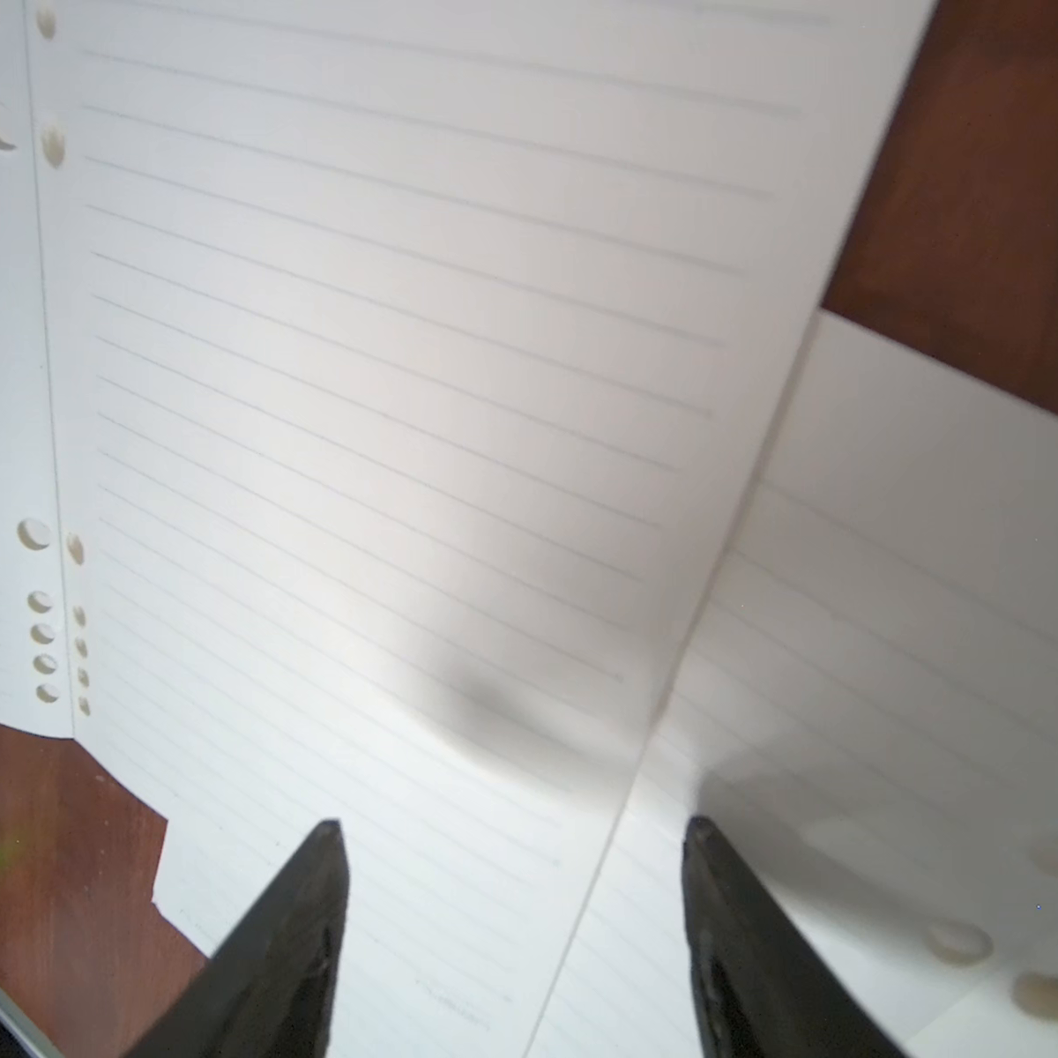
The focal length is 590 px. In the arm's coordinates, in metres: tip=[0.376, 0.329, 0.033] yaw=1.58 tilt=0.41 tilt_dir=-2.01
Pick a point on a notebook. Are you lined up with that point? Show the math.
Notebook: at (286, 324)
Spot straight below the gripper: (567, 788)
Gap right in the picture: about -0.049 m
Gap up in the picture: about 0.076 m
Picture right, in the arm's axes = (cos(yaw), sin(yaw)) = (cos(1.58), sin(1.58)) = (-0.009, 1.000)
Picture up, in the arm's axes = (-sin(yaw), cos(yaw)) = (-1.000, -0.009)
Move = gap right * picture right + gap up * picture up = -0.049 * (-0.009, 1.000) + 0.076 * (-1.000, -0.009) = (-0.076, -0.050) m
Target = tip + move = (0.376, 0.329) + (-0.076, -0.050) = (0.300, 0.279) m
Length of the move = sqrt((-0.076)^2 + (-0.050)^2) = 0.091 m
Lined up (within 0.02 m)? 0.091 >= 0.02, so no
